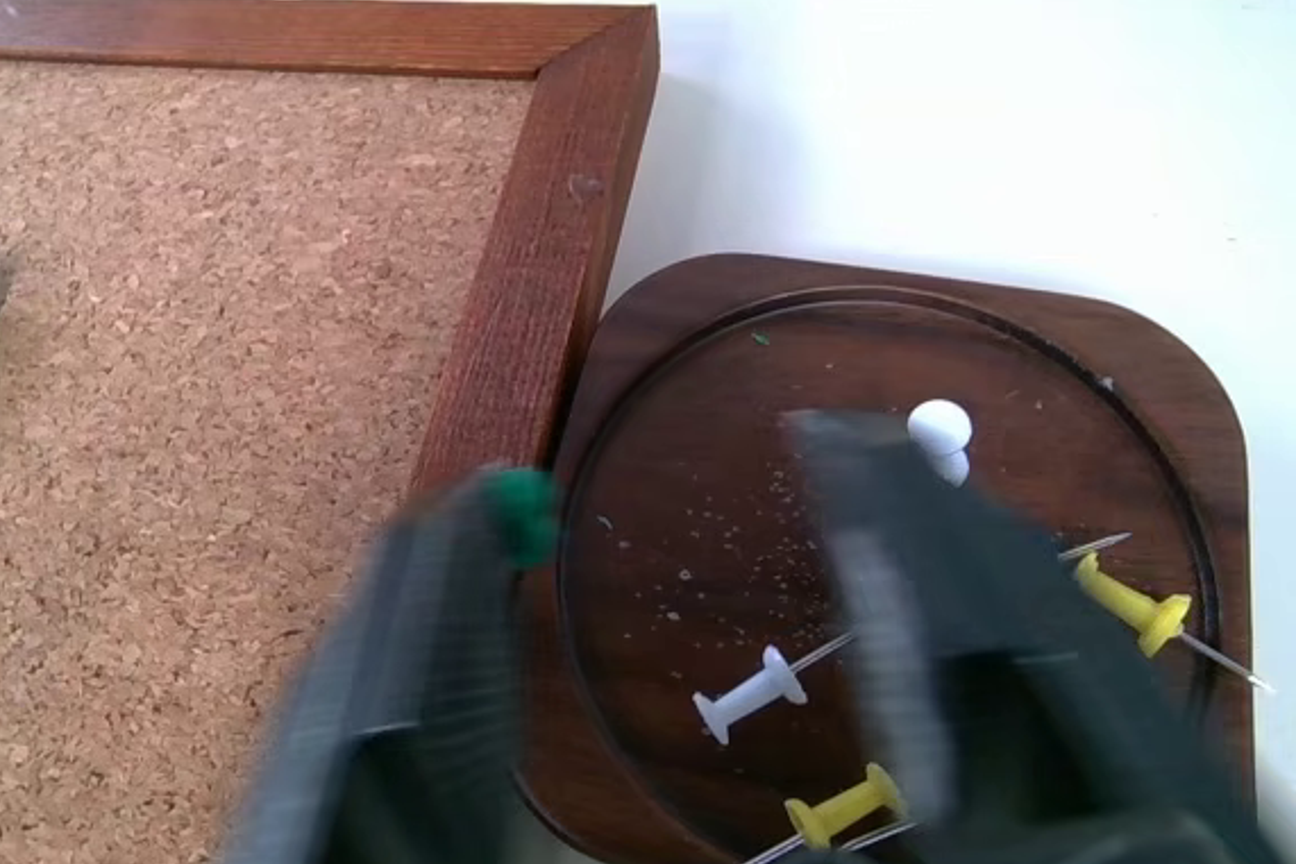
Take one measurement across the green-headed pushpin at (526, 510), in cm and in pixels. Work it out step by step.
Actual span ≈ 1.4 cm
Opposite edges: (511, 467), (545, 561)
Apparent span = √((545 − 511)² + (561 − 467)²) = 100 px
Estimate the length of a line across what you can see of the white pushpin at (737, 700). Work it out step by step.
Actual span ≈ 1.3 cm
Opposite edges: (701, 721), (791, 671)
Apparent span = √((791 − 701)² + (721 − 671)²) = 103 px
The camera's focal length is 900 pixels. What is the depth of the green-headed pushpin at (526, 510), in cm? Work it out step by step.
Distance = focal length × actual span ÷ apparent span = 900 × 1.4 ÷ 100 = 12.6 cm
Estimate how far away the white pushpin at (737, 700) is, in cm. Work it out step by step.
Distance = focal length × actual span ÷ apparent span = 900 × 1.3 ÷ 103 = 11.4 cm
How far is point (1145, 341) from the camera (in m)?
0.13
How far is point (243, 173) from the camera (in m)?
0.16
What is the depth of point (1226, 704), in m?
0.11
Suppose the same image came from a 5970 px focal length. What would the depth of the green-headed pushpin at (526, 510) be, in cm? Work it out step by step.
Distance = focal length × actual span ÷ apparent span = 5970 × 1.4 ÷ 100 = 83.6 cm
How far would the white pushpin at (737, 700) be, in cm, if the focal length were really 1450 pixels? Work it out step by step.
Distance = focal length × actual span ÷ apparent span = 1450 × 1.3 ÷ 103 = 18.3 cm
